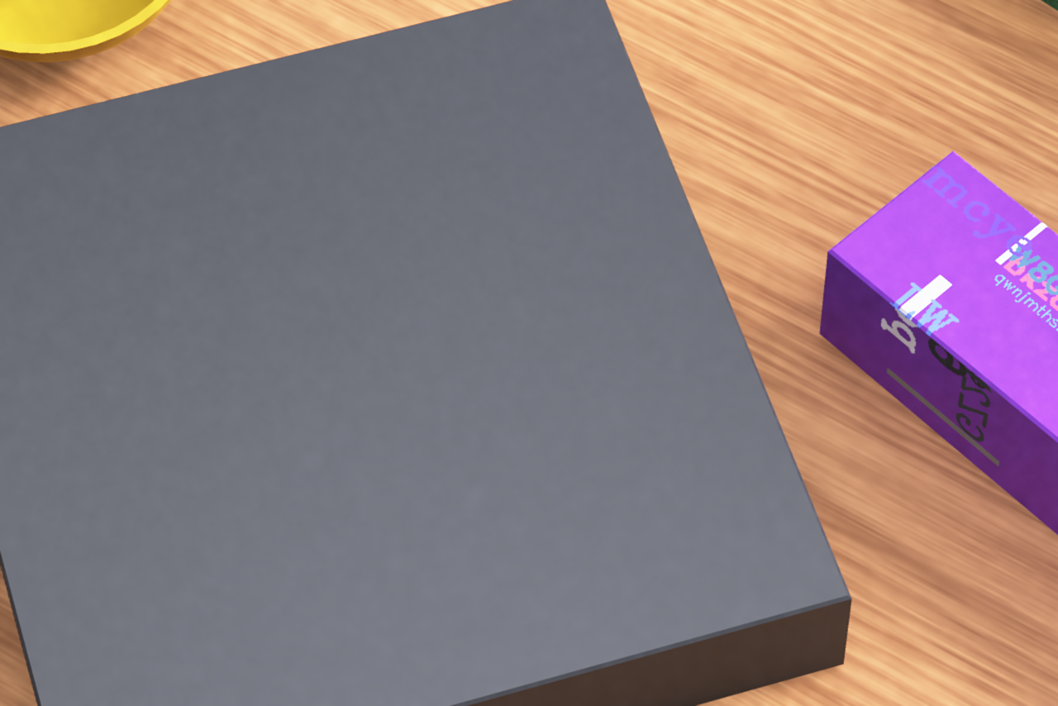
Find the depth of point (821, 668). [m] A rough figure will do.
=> 0.90
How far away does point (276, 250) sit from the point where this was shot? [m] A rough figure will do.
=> 0.93
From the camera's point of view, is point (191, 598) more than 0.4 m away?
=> Yep
